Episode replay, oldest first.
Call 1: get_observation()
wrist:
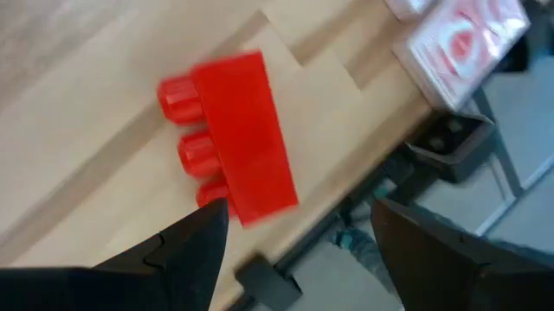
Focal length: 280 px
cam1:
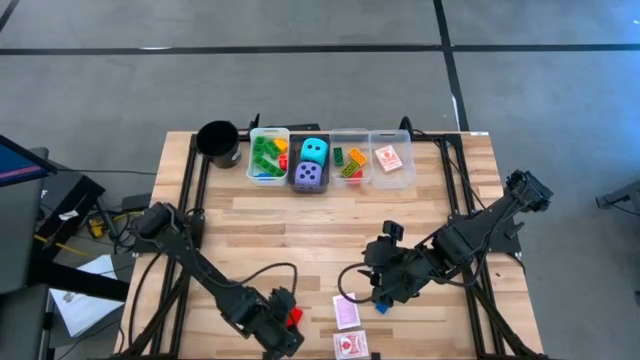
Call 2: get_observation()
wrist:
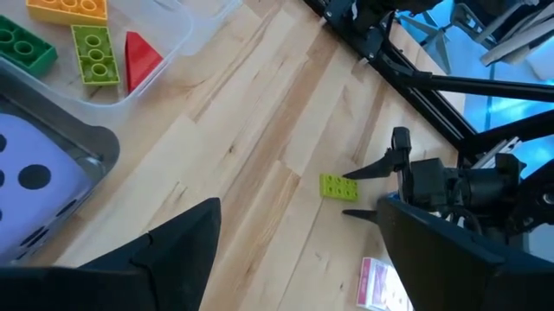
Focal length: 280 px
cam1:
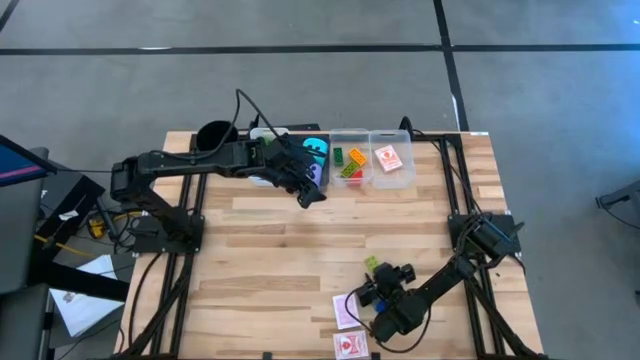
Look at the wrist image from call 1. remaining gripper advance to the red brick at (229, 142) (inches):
2
